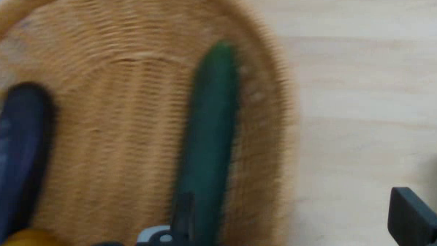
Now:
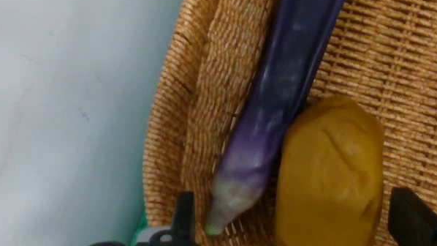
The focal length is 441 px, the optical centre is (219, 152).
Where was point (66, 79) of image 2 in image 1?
out of view
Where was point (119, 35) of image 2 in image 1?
out of view
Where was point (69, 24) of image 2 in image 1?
out of view
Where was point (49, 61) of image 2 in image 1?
out of view
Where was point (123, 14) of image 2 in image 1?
out of view
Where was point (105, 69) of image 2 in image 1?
out of view
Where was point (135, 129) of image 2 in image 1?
out of view
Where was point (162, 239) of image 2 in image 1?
on the gripper
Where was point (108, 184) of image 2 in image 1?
out of view
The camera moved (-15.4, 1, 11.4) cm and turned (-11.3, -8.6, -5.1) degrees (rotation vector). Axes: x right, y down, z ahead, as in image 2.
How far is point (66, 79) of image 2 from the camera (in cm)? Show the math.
Same point in image 1: out of view, so can't triangulate
Depth ≈ 31.2 cm
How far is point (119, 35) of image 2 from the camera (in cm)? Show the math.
Same point in image 1: out of view, so can't triangulate
Depth ≈ 30.6 cm
